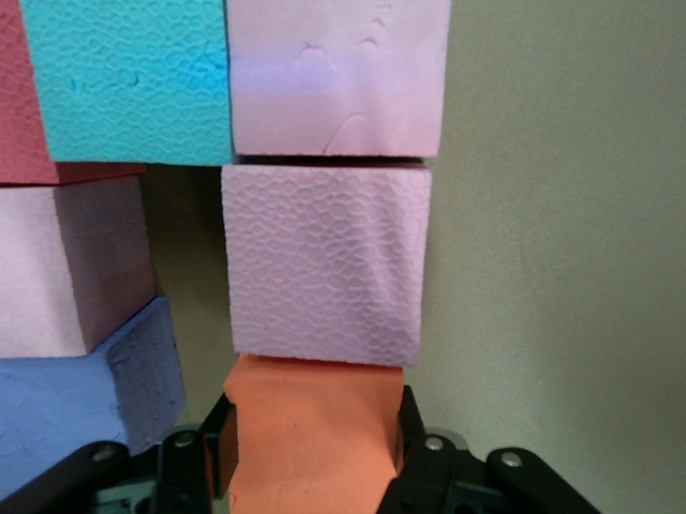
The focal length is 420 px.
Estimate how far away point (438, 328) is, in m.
0.188
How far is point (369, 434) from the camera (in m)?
0.136
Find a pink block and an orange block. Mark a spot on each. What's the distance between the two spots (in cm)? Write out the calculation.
Pink block: pixel (322, 269), depth ≈ 12.1 cm
Orange block: pixel (311, 439), depth ≈ 13.7 cm
Difference in the image plane ≈ 5.7 cm
Depth difference = 13.7 - 12.1 = 1.6 cm
Distance = √(difference in the image plane² + depth difference²) = √(5.7² + 1.6²) = 5.9 cm
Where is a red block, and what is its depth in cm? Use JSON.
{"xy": [21, 96], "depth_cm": 12.3}
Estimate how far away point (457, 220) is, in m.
0.174
